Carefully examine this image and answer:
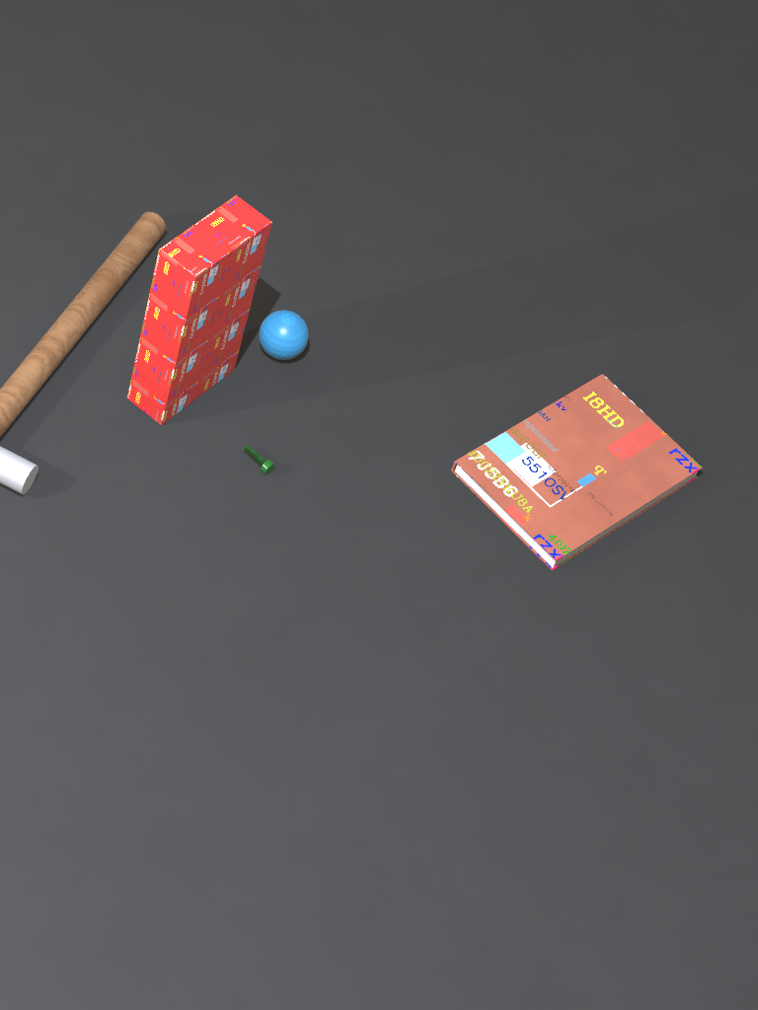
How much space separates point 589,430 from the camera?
7.597 feet

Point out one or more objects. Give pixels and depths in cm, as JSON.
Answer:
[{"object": "ball", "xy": [283, 334], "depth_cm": 227.7}, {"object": "bolt", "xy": [260, 460], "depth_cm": 222.4}]

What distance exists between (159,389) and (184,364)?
0.034m

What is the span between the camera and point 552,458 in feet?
7.502

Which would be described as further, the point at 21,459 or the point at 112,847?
the point at 21,459

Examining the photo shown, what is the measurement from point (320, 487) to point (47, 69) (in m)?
0.526

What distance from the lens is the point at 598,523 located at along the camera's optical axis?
2252 millimetres

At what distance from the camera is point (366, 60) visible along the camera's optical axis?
257.3cm

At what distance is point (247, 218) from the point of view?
2.145m

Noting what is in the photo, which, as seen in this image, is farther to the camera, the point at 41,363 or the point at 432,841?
the point at 41,363

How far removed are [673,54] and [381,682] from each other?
0.864 m

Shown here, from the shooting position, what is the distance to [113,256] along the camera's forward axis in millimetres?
2310

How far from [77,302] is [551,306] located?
44.0cm

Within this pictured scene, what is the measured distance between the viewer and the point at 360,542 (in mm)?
2202

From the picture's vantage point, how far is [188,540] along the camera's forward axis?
7.107 feet

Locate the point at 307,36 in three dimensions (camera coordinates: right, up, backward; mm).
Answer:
(-69, 453, -2576)

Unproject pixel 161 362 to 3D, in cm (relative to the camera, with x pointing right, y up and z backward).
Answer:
(-17.8, 11.7, -218.5)

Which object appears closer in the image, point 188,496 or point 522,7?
point 188,496
